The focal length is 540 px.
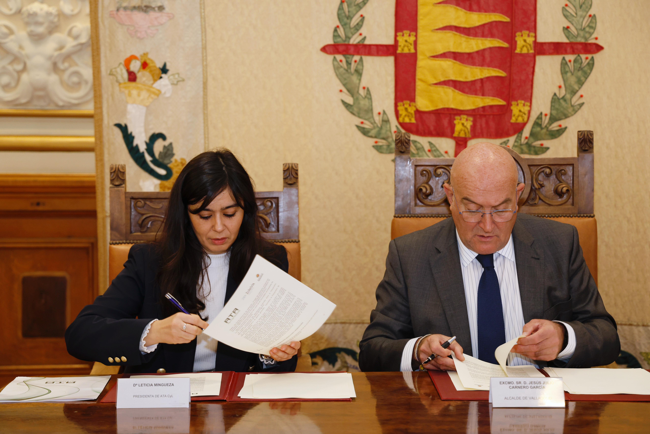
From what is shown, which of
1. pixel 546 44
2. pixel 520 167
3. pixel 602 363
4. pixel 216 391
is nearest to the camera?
pixel 216 391

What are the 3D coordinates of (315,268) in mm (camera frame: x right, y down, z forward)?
(-63, 331, 3473)

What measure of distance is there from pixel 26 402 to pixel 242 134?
2312 millimetres

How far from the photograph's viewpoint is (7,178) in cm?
348

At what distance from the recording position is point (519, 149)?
3369 mm

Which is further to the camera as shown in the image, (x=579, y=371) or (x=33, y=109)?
(x=33, y=109)

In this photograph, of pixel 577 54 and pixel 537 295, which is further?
pixel 577 54

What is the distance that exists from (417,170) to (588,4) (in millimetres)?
1883

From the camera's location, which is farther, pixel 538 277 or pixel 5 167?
pixel 5 167

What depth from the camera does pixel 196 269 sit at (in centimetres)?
200

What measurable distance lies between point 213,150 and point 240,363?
0.85 meters

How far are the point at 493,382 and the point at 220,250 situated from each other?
44.2 inches

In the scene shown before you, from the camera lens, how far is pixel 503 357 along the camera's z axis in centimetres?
146

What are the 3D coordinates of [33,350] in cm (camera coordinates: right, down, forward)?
(-189, 87, 352)

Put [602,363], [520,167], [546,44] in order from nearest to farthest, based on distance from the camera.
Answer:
[602,363]
[520,167]
[546,44]

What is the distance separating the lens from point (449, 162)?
7.75ft

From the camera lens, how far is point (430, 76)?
335 cm

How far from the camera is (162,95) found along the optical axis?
334cm

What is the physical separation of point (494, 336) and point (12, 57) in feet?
11.4

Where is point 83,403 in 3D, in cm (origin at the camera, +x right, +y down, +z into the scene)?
(-58, 45, 131)

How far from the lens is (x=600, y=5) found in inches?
131

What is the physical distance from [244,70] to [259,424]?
2610mm

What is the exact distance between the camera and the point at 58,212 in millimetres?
3539
